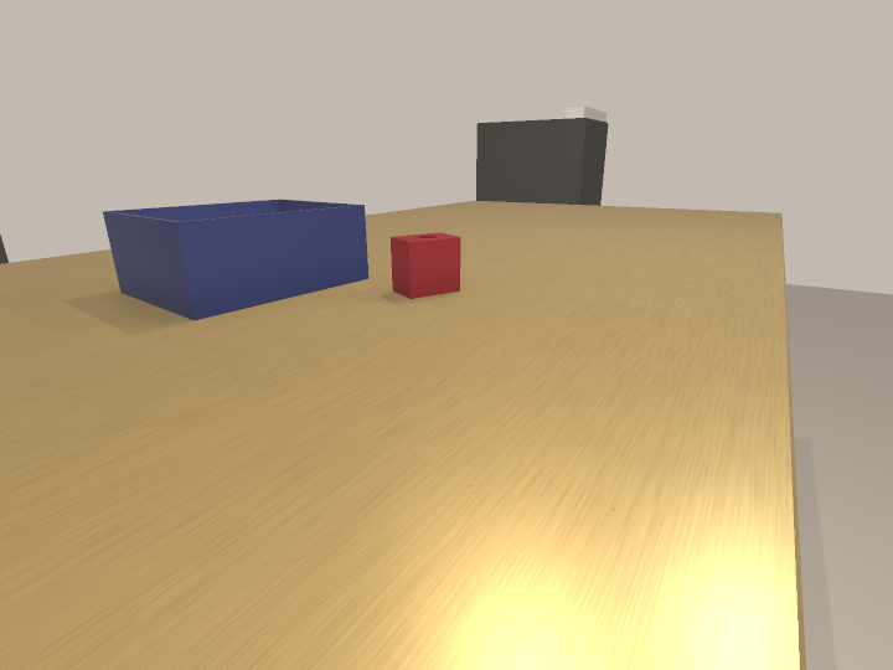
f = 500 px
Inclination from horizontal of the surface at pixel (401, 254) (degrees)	90
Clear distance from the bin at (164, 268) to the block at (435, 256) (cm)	6.4
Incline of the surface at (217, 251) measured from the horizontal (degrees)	90
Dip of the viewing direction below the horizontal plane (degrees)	19
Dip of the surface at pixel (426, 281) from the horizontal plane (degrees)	90
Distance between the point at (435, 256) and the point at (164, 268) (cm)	25.0
